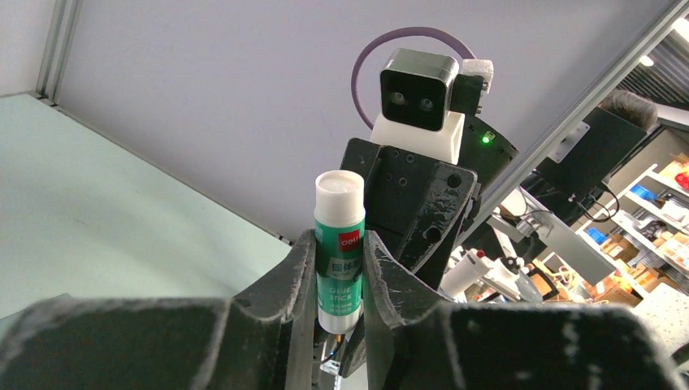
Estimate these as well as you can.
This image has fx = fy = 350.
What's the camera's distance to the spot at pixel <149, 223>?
Maybe 0.68 meters.
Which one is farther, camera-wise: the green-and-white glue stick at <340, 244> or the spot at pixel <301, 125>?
The spot at pixel <301, 125> is further.
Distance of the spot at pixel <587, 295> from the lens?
Estimated at 3.33 meters.
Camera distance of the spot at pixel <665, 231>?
That's 3.45 meters.
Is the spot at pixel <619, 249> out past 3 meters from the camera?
yep
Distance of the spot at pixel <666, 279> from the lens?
Depth: 3.27 meters.
